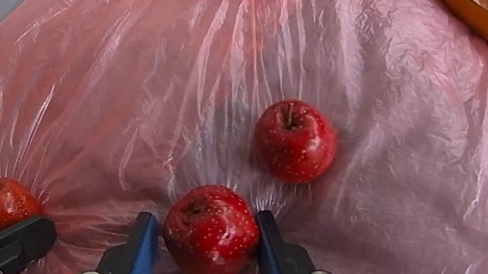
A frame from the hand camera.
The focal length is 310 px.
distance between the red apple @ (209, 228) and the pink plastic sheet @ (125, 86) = 9 cm
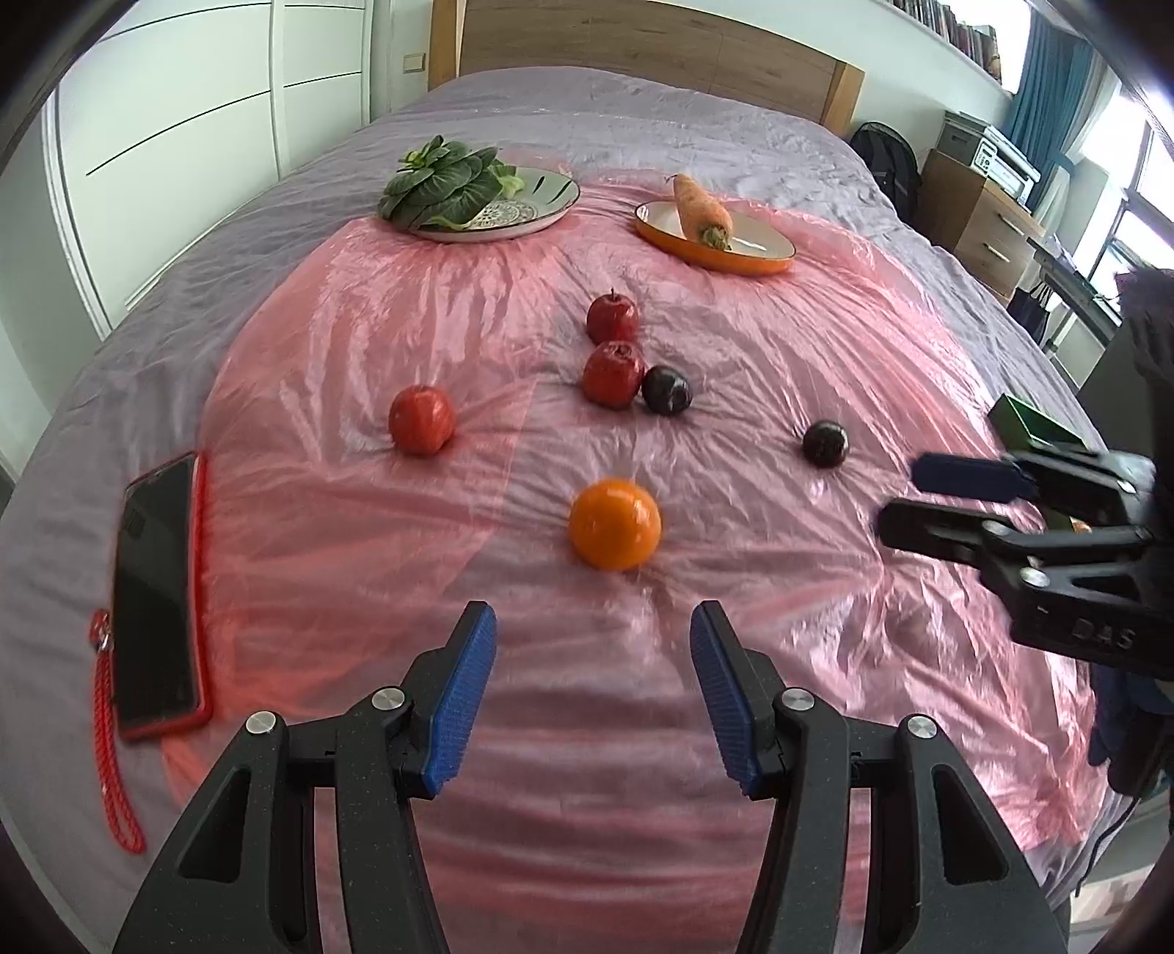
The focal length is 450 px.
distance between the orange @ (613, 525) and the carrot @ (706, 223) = 33 cm
